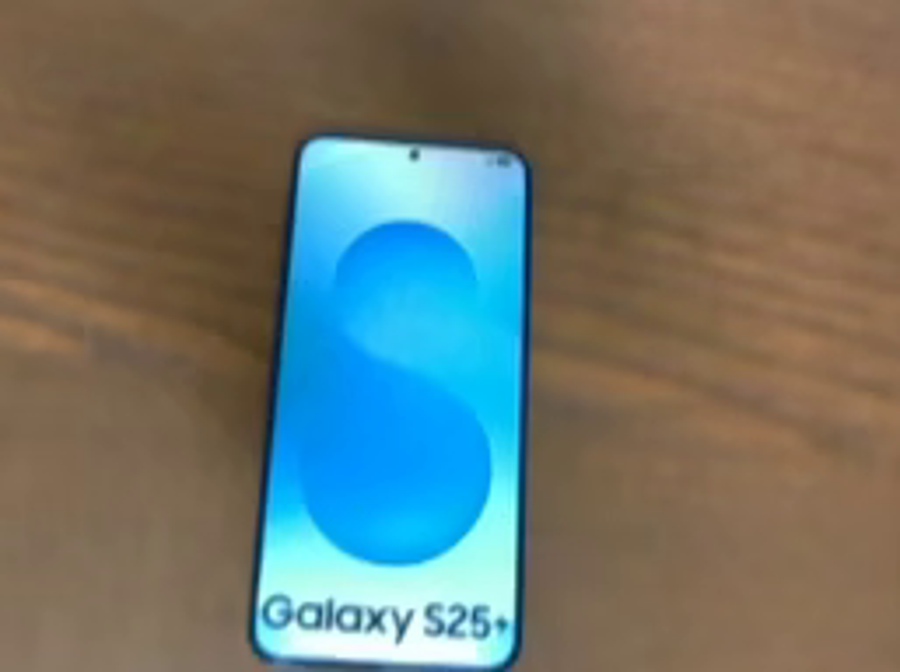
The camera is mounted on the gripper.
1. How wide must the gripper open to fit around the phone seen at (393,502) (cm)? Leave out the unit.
7.2
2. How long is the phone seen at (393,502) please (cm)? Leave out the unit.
15.4
